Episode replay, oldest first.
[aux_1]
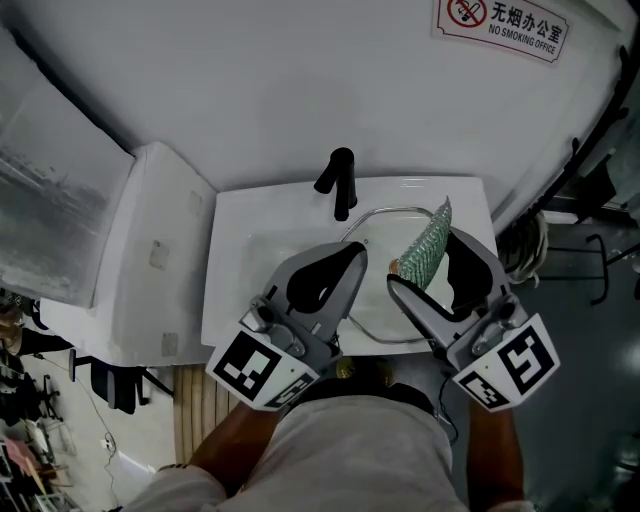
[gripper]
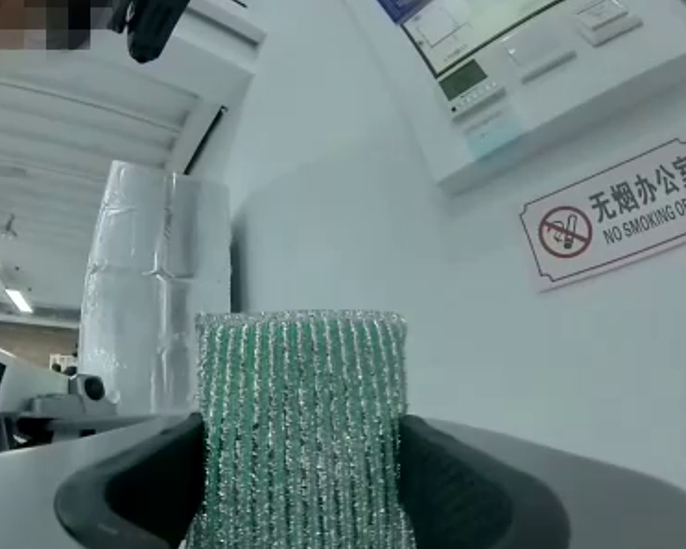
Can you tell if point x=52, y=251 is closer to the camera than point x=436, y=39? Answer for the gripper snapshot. Nope
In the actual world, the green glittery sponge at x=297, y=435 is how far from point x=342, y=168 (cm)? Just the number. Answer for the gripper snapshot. 58.5
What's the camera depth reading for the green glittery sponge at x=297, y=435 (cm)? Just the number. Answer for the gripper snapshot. 8.3
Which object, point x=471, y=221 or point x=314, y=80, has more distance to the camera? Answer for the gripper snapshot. point x=314, y=80
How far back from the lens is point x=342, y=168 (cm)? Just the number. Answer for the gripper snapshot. 59.2
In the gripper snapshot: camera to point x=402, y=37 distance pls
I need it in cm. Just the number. 47.2
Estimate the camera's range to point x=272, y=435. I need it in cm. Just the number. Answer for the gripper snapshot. 8.1
